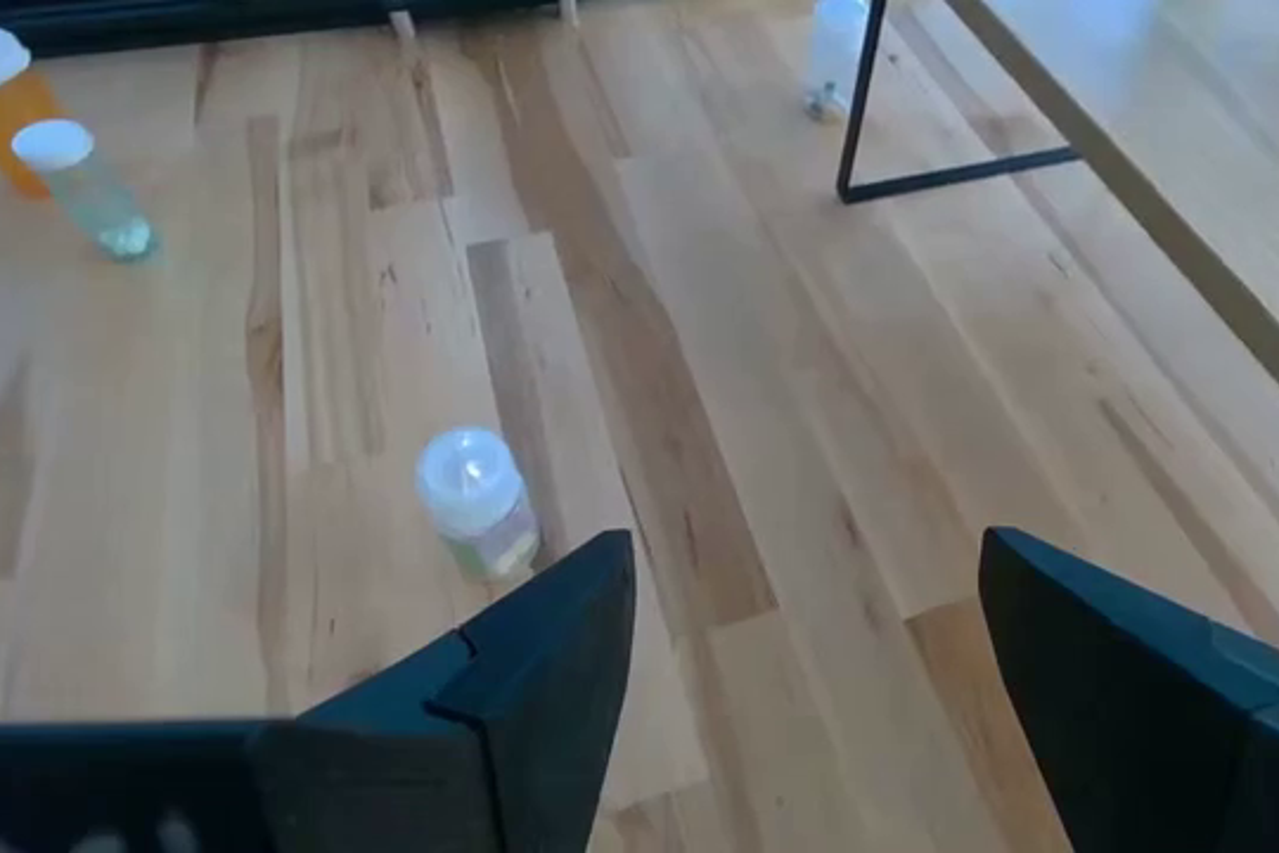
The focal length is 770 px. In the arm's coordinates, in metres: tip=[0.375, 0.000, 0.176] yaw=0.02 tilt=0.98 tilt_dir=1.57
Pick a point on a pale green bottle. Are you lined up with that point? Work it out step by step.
Pale green bottle: at (479, 503)
Going straight down, the gripper lands at: (755, 799)
Error right in the picture: about -0.093 m
Error up in the picture: about 0.079 m
Picture right, in the arm's axes = (cos(yaw), sin(yaw)) = (cos(0.02), sin(0.02)) = (1.000, 0.020)
Picture up, in the arm's axes = (-sin(yaw), cos(yaw)) = (-0.020, 1.000)
Move = error right * picture right + error up * picture up = -0.093 * (1.000, 0.020) + 0.079 * (-0.020, 1.000) = (-0.095, 0.077) m
Goal = tip + move = (0.375, 0.000) + (-0.095, 0.077) = (0.280, 0.077) m
Distance to move = sqrt((-0.095)^2 + 0.077^2) = 0.122 m
Lined up (within 0.02 m)? 0.122 >= 0.02, so no
